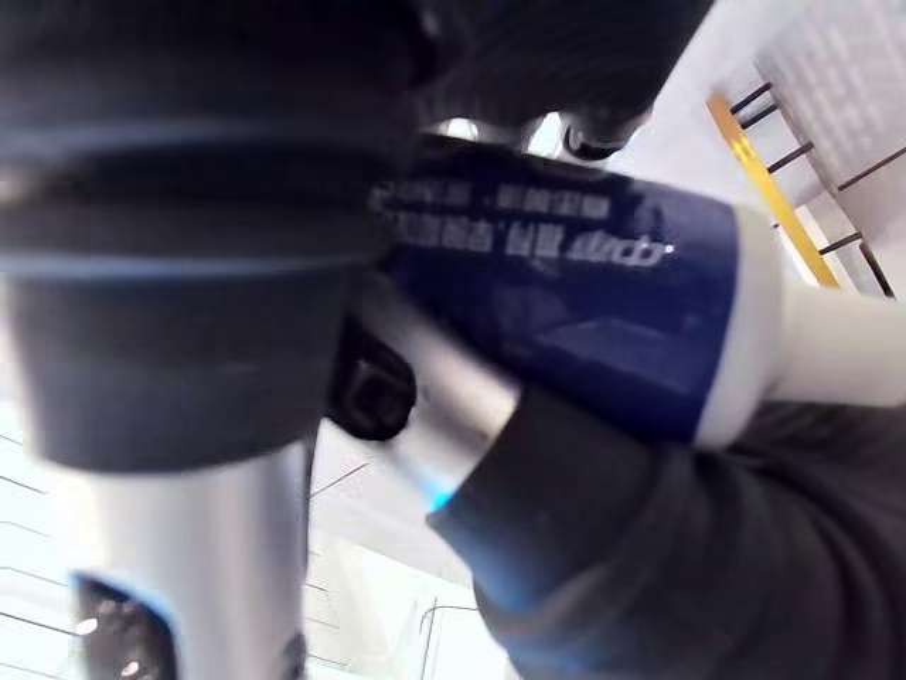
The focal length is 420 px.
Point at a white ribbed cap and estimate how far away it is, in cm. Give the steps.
Position in the image: (844, 339)
Opposite edges: (836, 402), (843, 292)
Size in the image = sqrt((843 - 836)**2 + (402 - 292)**2) = 110 px
Physical size ~ 2.0 cm
Distance = focal length * physical size / size in the image = 420 * 2.0 / 110 = 7.6 cm
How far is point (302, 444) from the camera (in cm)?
6.1
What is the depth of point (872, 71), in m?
0.353
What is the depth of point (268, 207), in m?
0.047
